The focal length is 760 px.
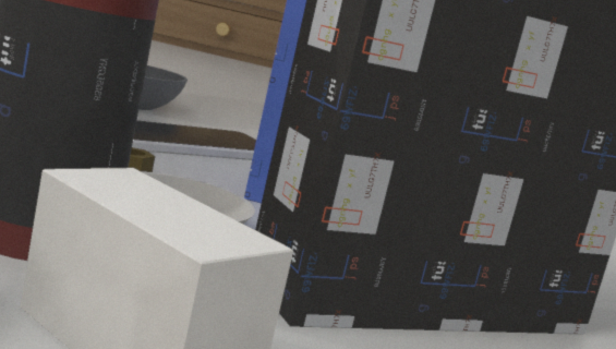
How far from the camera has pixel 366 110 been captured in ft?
1.000

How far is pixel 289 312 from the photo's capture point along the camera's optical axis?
0.321 meters

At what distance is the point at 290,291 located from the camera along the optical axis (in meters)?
0.322

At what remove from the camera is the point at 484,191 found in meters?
0.341

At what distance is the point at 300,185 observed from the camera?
325mm

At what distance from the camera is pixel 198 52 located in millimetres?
1453

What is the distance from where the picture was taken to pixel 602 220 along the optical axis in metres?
0.376

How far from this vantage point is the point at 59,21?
0.302m

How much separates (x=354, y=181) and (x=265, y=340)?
0.087 metres

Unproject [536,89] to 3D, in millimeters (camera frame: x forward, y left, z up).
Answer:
(337, -101, 37)

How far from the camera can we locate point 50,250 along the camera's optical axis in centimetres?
26.7

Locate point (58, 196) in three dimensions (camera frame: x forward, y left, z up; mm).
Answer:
(263, 87, -8)

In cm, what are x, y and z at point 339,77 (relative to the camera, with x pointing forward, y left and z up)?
(30.4, -1.3, 3.9)

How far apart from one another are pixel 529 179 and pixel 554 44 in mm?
62
